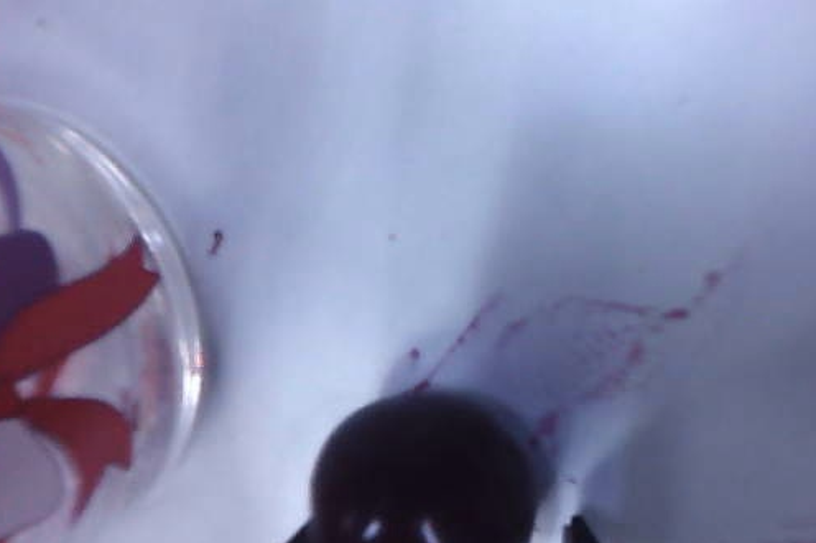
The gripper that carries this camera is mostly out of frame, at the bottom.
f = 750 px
sideways offset of the cherry @ (421, 505) from fingertips	2 mm to the left
wrist frame vert delta from the tool axis to the cherry @ (421, 505)	8 mm up
